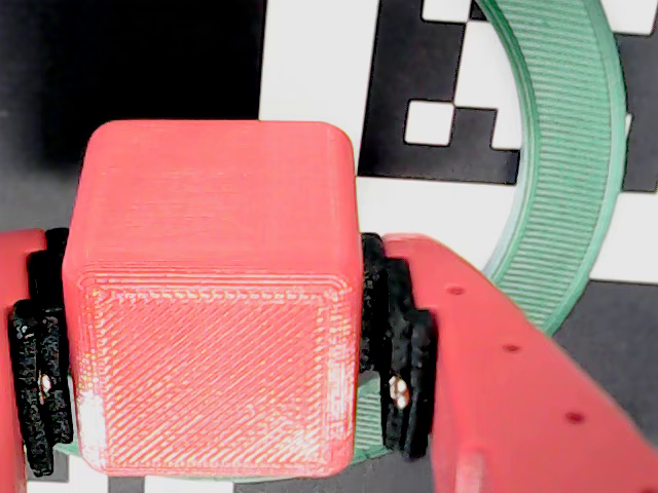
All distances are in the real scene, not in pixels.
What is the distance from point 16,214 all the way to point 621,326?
0.084 meters

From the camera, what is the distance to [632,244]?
8.9 centimetres

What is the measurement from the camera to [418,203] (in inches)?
3.51

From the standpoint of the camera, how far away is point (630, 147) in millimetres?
85

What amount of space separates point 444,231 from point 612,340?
29 millimetres

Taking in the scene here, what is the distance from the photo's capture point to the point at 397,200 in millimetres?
89

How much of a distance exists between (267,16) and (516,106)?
0.108 feet

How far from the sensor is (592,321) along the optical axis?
3.67 inches

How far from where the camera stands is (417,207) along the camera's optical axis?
0.293ft

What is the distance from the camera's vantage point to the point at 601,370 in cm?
9.6

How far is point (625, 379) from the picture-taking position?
0.096 m

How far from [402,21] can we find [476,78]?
0.46 inches

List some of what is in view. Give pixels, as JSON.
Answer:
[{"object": "green circle", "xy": [576, 143]}, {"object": "red cube", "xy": [211, 309]}]

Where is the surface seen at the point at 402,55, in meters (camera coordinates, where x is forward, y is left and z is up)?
(0.082, -0.006, 0.023)

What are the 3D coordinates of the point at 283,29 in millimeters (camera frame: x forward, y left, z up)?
(81, 8, 26)
